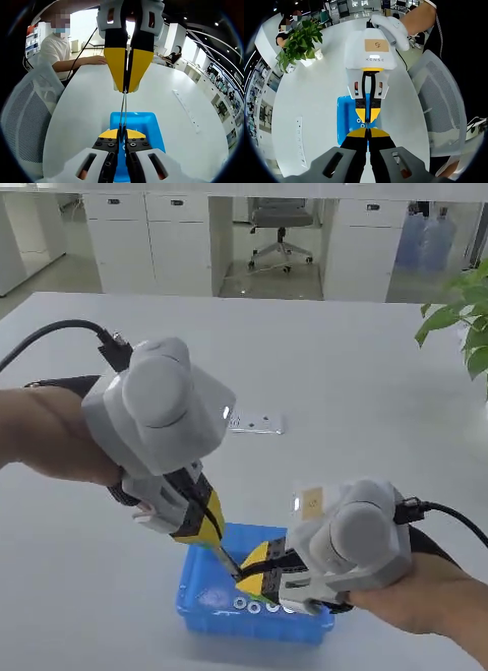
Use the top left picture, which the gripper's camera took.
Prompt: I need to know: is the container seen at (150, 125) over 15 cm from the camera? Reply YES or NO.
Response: YES

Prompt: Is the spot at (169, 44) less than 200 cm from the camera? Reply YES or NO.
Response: NO

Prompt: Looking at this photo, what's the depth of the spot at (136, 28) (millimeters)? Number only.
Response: 61

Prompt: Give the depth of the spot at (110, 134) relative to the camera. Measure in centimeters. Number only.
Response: 8.9

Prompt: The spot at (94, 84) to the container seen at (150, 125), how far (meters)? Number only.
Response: 0.286

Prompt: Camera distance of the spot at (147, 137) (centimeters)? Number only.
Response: 20.1

